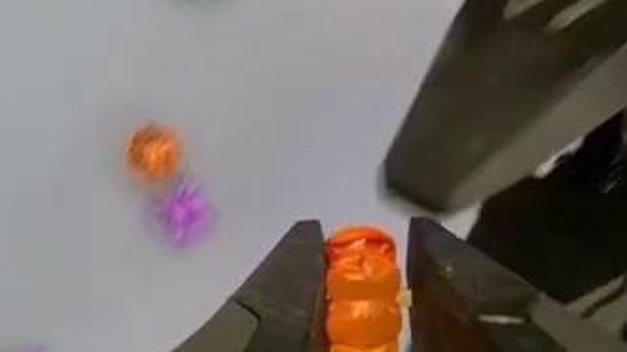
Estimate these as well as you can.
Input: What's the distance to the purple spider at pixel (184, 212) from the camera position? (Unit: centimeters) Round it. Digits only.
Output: 28
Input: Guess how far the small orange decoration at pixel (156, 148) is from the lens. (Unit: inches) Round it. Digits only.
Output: 11
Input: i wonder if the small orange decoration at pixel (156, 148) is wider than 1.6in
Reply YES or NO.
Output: NO
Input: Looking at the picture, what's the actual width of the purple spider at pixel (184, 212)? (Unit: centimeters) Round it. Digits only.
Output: 2
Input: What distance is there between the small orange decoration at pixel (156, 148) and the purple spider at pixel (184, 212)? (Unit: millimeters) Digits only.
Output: 32
